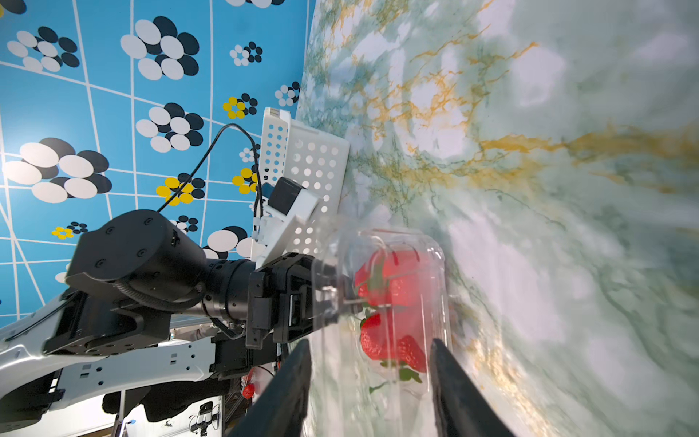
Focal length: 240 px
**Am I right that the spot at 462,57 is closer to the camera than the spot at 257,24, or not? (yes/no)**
yes

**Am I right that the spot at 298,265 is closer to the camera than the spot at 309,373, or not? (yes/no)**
no

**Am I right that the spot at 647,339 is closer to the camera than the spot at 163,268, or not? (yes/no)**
yes

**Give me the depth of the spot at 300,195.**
24.0 cm

